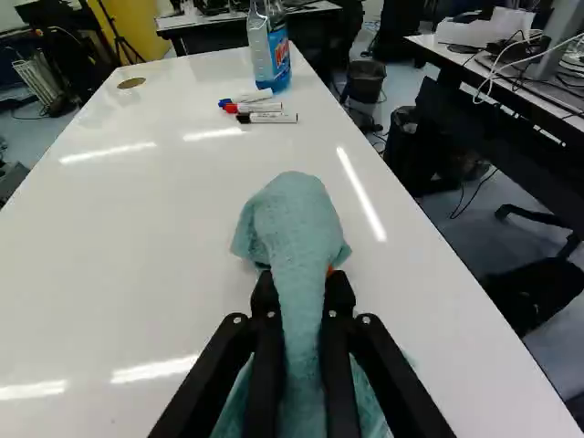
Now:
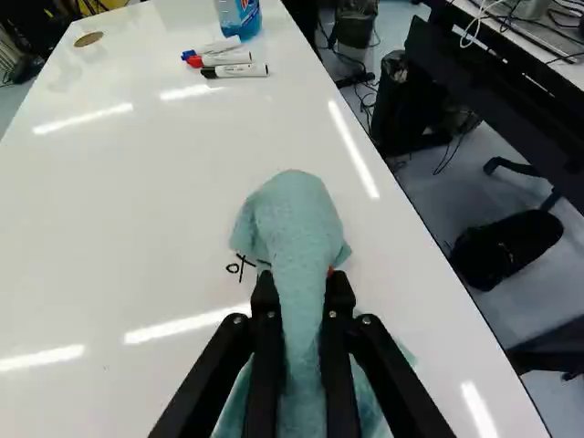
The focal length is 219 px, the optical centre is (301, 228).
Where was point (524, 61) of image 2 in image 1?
[537, 116]
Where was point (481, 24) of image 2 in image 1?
[493, 83]
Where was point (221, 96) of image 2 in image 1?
[250, 137]
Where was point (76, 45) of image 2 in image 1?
[118, 87]
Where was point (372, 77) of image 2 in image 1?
[380, 128]
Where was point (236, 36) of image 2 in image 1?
[269, 89]
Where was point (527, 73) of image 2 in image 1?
[541, 126]
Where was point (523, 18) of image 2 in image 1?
[533, 79]
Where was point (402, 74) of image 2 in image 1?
[412, 126]
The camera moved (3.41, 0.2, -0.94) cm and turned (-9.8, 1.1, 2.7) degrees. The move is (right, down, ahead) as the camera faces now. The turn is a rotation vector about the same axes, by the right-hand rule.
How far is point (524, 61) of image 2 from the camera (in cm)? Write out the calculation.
In image 1: (537, 116)
Lens distortion: too large to triangulate
Depth ≈ 39.7 cm
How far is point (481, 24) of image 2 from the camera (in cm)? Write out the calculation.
In image 1: (493, 83)
Lens distortion: too large to triangulate
Depth ≈ 44.6 cm
